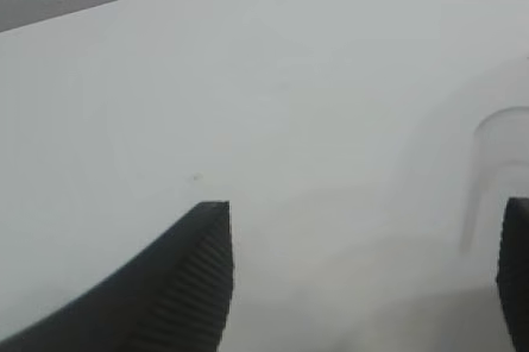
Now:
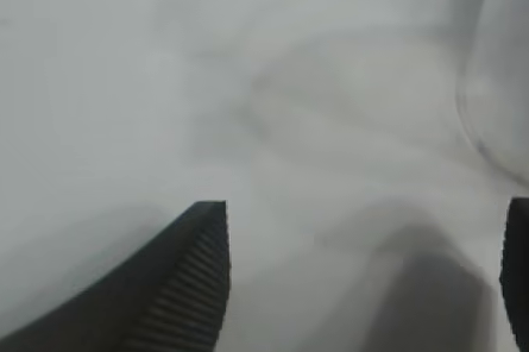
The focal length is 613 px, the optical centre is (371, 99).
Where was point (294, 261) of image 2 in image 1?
out of view
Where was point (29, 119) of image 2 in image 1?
out of view
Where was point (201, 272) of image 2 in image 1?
on the gripper
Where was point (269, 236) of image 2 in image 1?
out of view
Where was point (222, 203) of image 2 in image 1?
on the gripper
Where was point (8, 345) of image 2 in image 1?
on the gripper
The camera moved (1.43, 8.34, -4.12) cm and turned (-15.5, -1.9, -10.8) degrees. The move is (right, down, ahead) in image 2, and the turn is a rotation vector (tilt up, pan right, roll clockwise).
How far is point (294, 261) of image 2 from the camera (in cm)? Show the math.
Match in image 1: out of view, so can't triangulate
Estimated depth ≈ 15.3 cm
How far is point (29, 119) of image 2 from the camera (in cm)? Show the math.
Match in image 1: out of view, so can't triangulate
Estimated depth ≈ 17.3 cm
